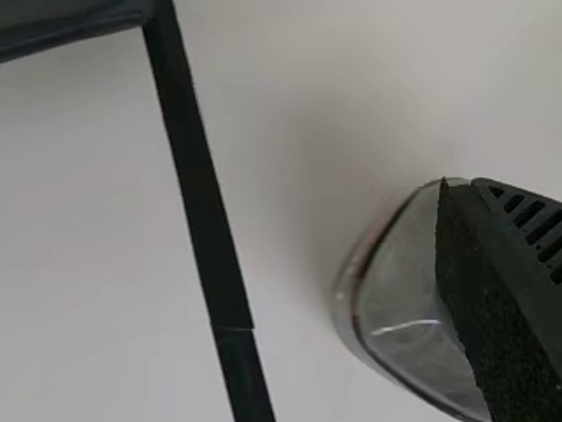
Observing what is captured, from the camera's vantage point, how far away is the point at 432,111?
345mm

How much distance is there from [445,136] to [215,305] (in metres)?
0.139

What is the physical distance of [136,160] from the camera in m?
0.335

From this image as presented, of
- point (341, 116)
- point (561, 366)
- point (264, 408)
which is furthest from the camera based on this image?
point (341, 116)

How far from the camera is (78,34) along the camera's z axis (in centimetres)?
33.7

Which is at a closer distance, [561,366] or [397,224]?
[561,366]

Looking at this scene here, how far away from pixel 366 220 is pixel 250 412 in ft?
0.341

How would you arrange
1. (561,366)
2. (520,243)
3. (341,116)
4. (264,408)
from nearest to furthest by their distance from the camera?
(561,366), (520,243), (264,408), (341,116)

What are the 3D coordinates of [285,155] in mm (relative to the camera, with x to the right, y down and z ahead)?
(2, -27, 339)

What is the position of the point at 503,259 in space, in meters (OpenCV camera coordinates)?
(0.030, 0.006, 0.095)

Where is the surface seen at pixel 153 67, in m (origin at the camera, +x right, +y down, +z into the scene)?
(-0.064, -0.072, 0.342)

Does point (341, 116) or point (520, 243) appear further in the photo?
point (341, 116)

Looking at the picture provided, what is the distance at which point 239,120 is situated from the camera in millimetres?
340

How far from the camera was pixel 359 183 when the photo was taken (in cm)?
33.8

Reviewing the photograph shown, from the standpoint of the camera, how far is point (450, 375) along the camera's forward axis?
0.301m

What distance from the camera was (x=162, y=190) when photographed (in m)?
0.333

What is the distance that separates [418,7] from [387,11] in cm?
1.7

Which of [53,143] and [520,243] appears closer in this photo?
[520,243]

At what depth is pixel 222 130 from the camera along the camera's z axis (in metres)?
0.339

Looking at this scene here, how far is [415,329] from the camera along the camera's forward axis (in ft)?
0.992

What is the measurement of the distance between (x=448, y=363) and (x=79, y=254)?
0.174m

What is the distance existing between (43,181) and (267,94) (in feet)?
0.388

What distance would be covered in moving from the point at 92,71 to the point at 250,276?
12.9cm
